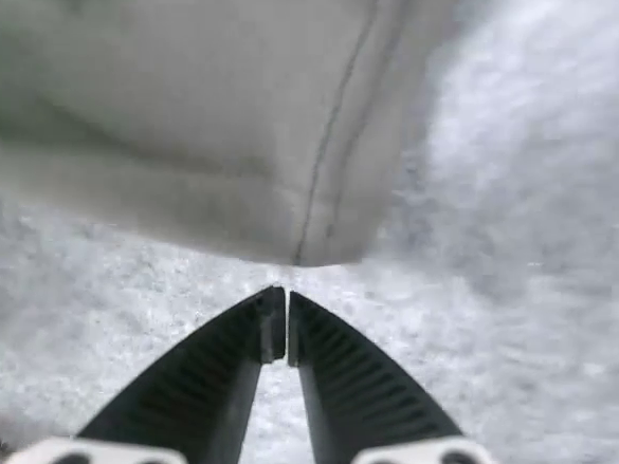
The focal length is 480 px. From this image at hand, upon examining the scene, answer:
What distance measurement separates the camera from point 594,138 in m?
0.116

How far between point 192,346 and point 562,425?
0.515 feet

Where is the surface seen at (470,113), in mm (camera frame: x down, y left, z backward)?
(-29, -39, -116)

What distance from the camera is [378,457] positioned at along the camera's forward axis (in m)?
0.074

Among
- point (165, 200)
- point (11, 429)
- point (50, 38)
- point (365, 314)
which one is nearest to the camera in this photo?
point (50, 38)

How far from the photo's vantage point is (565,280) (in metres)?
0.144

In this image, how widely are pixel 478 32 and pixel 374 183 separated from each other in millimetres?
43

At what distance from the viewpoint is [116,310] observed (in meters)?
0.176

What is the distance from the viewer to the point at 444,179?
128 mm

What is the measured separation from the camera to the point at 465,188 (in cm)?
12.9

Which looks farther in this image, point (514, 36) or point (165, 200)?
point (165, 200)

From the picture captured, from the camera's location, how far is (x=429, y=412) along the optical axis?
88 mm

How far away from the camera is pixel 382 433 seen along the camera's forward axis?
84 millimetres

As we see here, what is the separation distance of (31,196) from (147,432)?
0.319 ft

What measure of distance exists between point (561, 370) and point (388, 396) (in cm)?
10.7

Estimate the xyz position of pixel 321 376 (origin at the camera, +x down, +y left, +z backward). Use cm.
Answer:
(3.1, -0.2, -10.1)

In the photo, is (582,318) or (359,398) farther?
(582,318)

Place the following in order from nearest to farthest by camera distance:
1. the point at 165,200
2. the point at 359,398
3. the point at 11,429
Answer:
the point at 359,398, the point at 165,200, the point at 11,429

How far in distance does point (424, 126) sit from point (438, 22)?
0.081 feet

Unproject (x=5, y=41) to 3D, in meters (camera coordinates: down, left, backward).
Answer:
(-0.047, 0.075, -0.118)

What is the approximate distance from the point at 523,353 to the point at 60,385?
0.619 ft

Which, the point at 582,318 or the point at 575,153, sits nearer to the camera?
the point at 575,153

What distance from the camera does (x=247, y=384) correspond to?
0.349 ft
